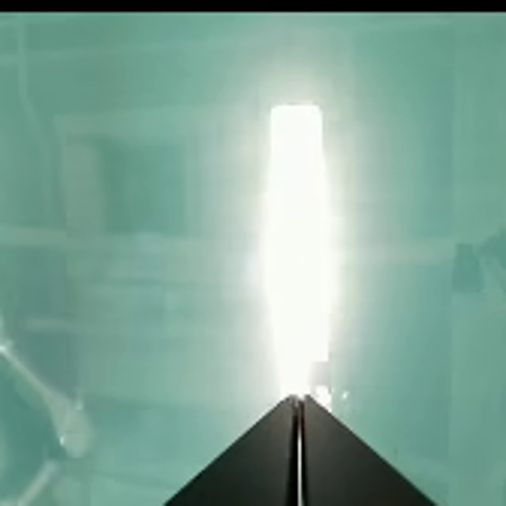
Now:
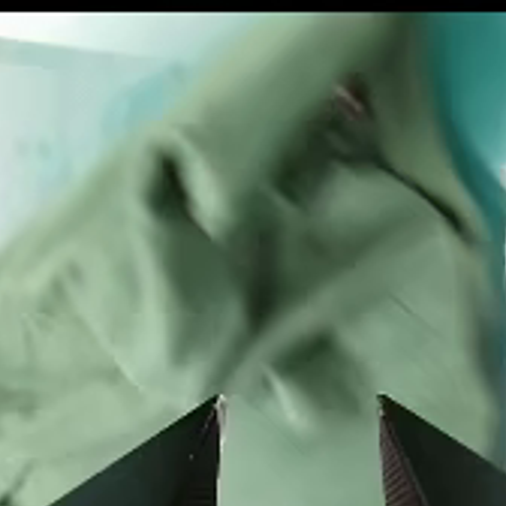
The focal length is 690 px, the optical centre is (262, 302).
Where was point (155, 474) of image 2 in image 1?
on the gripper
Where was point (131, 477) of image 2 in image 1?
on the gripper
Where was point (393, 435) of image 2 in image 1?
on the gripper
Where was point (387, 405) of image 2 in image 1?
on the gripper
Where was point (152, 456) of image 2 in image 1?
on the gripper
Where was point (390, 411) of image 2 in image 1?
on the gripper
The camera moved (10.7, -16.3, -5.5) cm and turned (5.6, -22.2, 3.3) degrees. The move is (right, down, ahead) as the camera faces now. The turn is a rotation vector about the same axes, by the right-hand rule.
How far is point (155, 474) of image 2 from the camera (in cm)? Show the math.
Match in image 1: it moves with the camera, so can't triangulate
Depth by eye ≈ 12.2 cm
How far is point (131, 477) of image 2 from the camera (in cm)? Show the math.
Match in image 1: it moves with the camera, so can't triangulate
Depth by eye ≈ 12.1 cm
